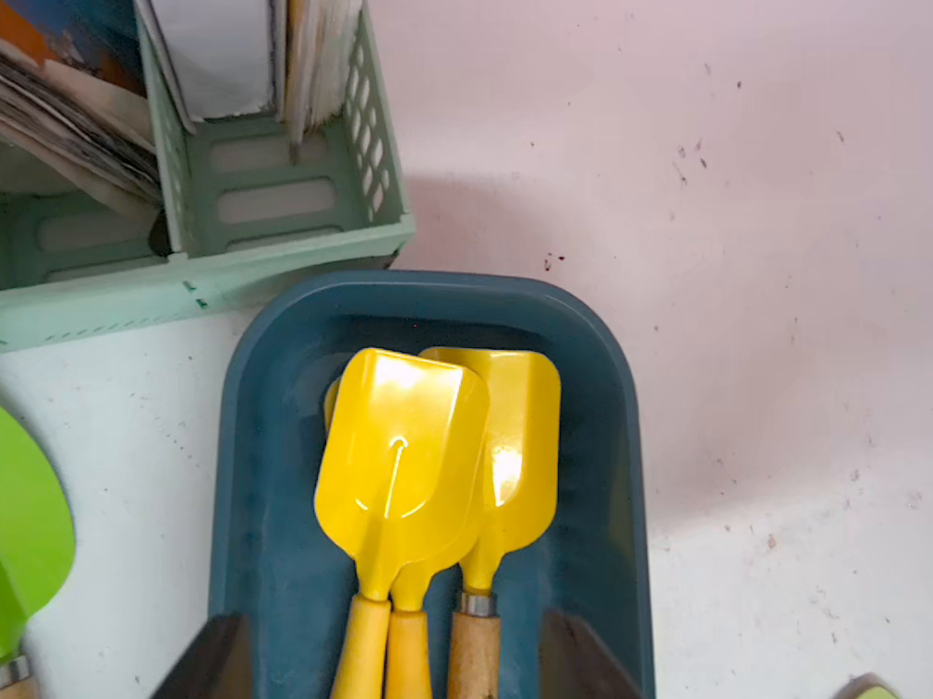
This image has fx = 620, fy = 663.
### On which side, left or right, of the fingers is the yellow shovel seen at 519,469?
Should be right.

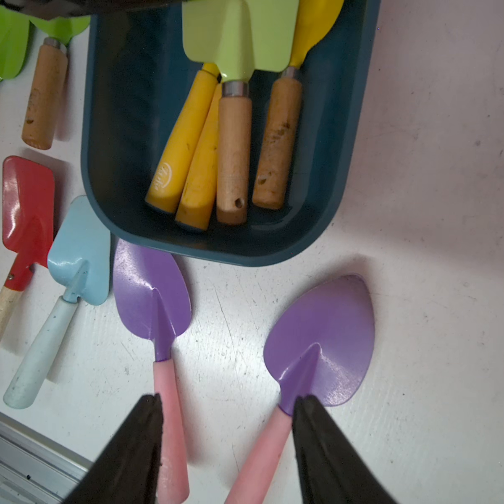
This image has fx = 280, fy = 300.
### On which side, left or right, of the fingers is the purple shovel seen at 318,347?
Should be right.

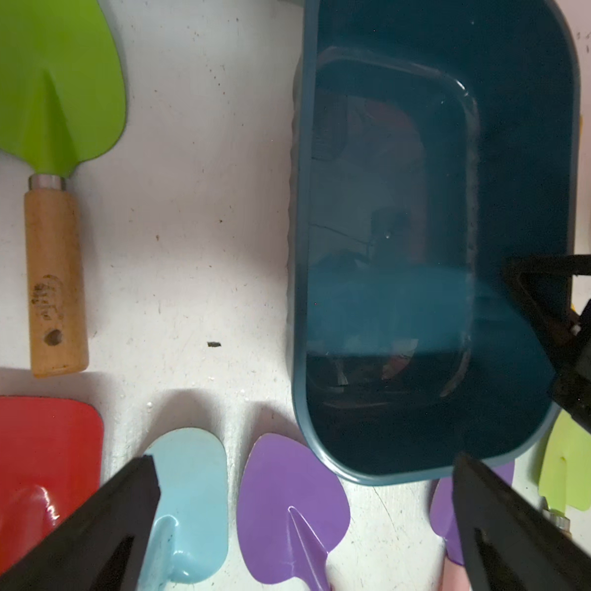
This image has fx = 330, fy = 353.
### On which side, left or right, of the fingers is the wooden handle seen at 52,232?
Should be left.

